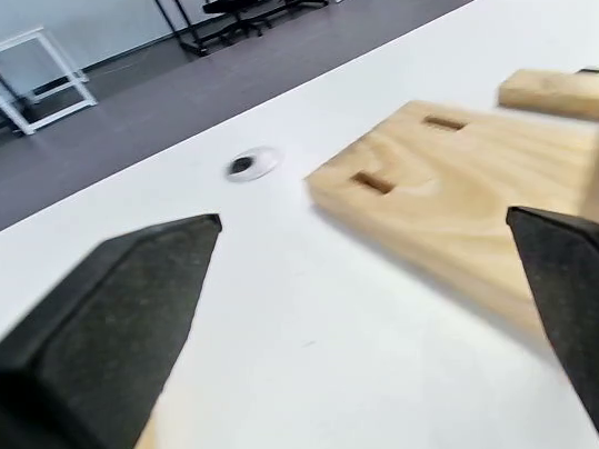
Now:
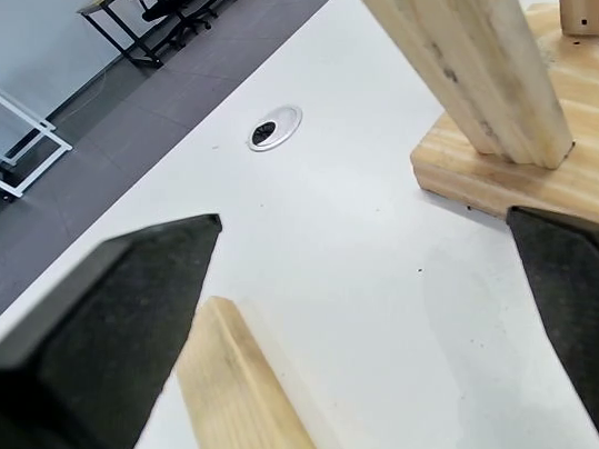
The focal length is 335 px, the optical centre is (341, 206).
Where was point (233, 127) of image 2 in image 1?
[221, 149]
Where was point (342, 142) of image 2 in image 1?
[301, 199]
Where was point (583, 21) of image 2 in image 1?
moved
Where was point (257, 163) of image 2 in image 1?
[224, 192]
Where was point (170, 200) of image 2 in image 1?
[137, 200]
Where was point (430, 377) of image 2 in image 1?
out of view
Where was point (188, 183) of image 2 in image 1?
[159, 189]
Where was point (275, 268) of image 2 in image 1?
hidden
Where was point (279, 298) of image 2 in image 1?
hidden
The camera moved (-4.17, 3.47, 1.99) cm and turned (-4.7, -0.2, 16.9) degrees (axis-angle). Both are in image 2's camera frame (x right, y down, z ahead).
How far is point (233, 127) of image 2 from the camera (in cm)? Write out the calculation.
Match in image 1: (221, 149)
Lens distortion: small
With the camera's turn undone = (221, 149) rotated by (4.7, 0.2, -16.9) degrees = (205, 159)
Parallax in y = 159 - 127 = 32 px
Pixels from centre = 159 - 206 = -47 px
Depth = (focal length × move down - pixels from centre × move ahead) / parallax = (335 × 3.47 - (-47) × 1.99) / 32 = (1162.45 - (-93.53)) / 32 = 1255.98 / 32 = 39.2 cm
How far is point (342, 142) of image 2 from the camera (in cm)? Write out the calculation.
Match in image 1: (301, 199)
Lens distortion: small
With the camera's turn undone = (301, 199) rotated by (4.7, 0.2, -16.9) degrees = (298, 184)
Parallax in x = 298 - 342 = -44 px
Pixels from centre = 298 - 341 = -43 px
Depth = (focal length × move right - pixels from centre × move ahead) / parallax = (335 × (-4.17) - (-43) × 1.99) / (-44) = (-1396.95 - (-85.57)) / (-44) = -1311.38 / (-44) = 29.8 cm
